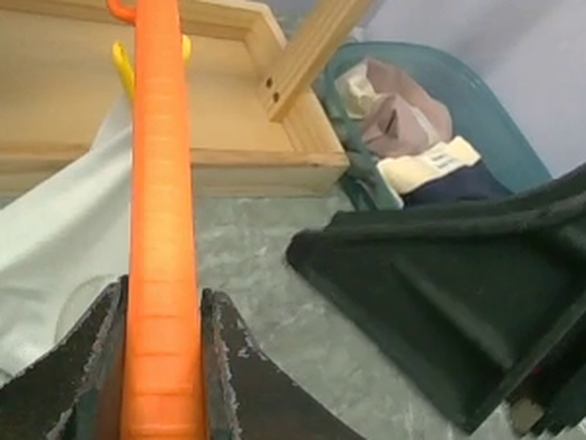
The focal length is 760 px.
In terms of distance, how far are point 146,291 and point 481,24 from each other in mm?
907

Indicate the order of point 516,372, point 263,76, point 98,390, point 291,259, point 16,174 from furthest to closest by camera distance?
point 263,76
point 16,174
point 291,259
point 516,372
point 98,390

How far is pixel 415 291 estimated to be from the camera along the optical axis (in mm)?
242

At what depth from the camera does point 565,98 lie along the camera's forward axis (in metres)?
0.884

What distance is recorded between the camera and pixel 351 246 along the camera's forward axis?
24.7cm

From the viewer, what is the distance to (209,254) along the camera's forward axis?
26.68 inches

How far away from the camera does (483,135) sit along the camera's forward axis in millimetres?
939

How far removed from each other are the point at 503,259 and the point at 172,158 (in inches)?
4.96

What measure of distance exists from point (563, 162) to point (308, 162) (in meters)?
0.321

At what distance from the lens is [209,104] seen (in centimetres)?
79.2

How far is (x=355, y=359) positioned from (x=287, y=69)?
0.310 meters

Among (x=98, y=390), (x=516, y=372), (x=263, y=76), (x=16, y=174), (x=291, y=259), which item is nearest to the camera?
(x=98, y=390)

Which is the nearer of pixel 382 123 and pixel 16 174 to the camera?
pixel 16 174

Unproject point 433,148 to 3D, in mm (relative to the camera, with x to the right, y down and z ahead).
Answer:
(149, -77, 845)

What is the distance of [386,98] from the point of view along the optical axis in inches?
32.67

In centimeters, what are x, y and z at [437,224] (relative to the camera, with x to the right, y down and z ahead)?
(4.3, 0.1, 23.7)

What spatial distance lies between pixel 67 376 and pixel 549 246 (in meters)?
0.167

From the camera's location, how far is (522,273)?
0.233 m

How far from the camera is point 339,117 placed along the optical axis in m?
0.808

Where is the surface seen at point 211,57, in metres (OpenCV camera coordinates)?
(-0.091, -0.180, 0.840)

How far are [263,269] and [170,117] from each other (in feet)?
1.822

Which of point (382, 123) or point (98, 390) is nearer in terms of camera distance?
point (98, 390)

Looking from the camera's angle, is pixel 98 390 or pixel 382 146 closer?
pixel 98 390
